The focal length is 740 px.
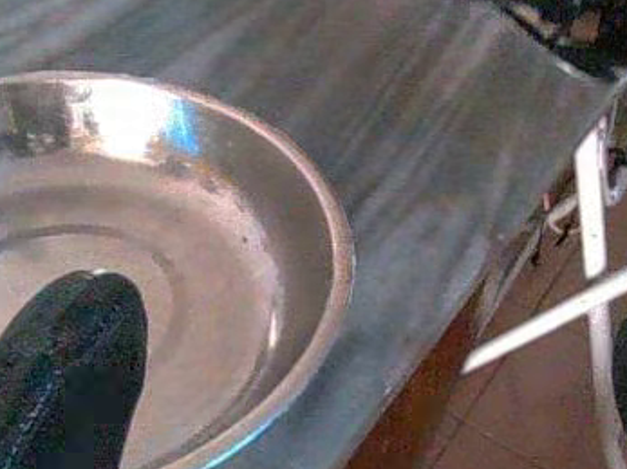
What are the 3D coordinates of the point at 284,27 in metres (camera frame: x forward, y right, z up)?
(0.365, -0.014, 0.100)

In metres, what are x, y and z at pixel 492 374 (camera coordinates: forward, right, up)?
(1.142, 0.281, -0.221)

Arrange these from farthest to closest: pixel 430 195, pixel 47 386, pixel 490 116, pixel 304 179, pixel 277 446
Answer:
pixel 490 116 → pixel 430 195 → pixel 304 179 → pixel 277 446 → pixel 47 386

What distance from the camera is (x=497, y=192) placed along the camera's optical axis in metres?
0.283

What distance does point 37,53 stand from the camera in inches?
12.62

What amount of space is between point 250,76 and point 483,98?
0.105 metres

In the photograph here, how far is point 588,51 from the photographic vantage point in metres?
0.242

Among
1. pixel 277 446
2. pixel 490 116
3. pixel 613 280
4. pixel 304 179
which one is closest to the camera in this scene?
pixel 277 446

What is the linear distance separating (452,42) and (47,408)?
33.5 centimetres

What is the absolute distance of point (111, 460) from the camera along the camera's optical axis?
8.9cm

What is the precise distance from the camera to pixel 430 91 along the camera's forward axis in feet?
1.100

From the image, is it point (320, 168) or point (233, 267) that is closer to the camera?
point (233, 267)

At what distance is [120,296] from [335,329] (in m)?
0.100

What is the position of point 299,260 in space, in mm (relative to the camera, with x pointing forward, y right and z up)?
(225, -5, -8)

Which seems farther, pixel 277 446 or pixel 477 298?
pixel 477 298

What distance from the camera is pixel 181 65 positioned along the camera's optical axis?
1.081ft

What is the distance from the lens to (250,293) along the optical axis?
22.6cm

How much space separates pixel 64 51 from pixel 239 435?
22.4 cm

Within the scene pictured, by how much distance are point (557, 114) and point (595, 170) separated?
0.467m

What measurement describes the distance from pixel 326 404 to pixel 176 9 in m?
0.236

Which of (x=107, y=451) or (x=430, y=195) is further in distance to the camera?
(x=430, y=195)

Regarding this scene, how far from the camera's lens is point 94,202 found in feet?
0.816

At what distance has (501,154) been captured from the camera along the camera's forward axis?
0.303m
